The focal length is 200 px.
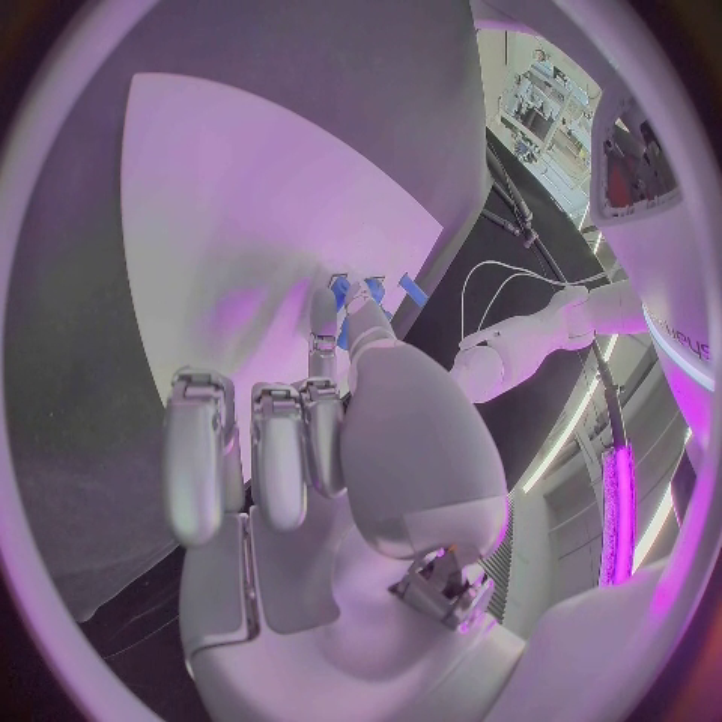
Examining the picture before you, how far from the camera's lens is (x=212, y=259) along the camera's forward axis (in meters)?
0.073

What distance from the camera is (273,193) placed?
7.7cm

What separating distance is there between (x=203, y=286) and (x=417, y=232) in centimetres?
23.8

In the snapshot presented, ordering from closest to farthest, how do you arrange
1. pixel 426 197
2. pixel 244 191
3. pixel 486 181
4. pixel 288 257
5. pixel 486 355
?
pixel 244 191 < pixel 288 257 < pixel 426 197 < pixel 486 355 < pixel 486 181

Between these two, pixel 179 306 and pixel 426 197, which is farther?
pixel 426 197

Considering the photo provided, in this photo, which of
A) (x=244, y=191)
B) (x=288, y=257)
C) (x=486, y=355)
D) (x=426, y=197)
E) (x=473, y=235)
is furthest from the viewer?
(x=473, y=235)

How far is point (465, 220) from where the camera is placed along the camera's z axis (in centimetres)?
41.3

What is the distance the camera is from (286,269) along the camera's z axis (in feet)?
0.375

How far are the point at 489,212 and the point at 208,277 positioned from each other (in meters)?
0.803

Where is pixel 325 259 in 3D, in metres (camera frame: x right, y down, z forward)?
(-0.019, -0.057, 0.135)

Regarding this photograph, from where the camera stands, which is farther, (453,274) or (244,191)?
(453,274)

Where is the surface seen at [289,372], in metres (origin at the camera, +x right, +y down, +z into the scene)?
(-0.062, 0.009, 0.193)

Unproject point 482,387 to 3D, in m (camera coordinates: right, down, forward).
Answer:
(0.222, 0.037, 0.308)

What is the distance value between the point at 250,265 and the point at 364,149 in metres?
0.086

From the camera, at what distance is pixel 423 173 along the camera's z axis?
0.514 ft

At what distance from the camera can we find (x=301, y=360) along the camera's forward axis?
198mm

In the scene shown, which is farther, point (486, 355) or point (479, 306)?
point (479, 306)

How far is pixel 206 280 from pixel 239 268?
18mm

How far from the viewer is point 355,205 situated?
12.3 centimetres

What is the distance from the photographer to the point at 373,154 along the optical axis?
0.104m

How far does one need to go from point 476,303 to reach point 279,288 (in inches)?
30.27

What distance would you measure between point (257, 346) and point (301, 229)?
71 mm

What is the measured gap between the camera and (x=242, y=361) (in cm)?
13.1
